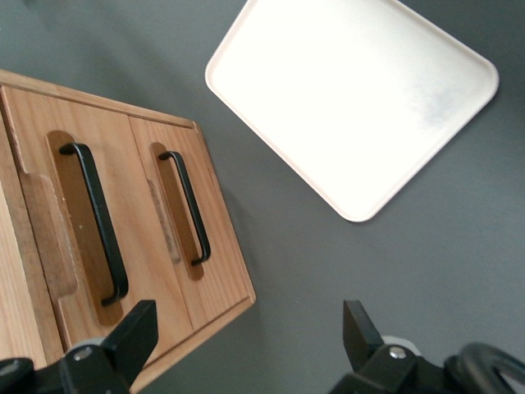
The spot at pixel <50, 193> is 29.8cm above the table.
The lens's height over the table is 48.4cm.
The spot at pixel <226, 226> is 1.7cm above the table.
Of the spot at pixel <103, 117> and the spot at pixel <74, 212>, the spot at pixel <74, 212> is higher.
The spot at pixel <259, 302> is 0.0cm above the table.
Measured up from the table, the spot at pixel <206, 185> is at 3.7cm.
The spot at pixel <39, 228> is 31.5cm above the table.
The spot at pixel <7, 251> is 34.0cm above the table.
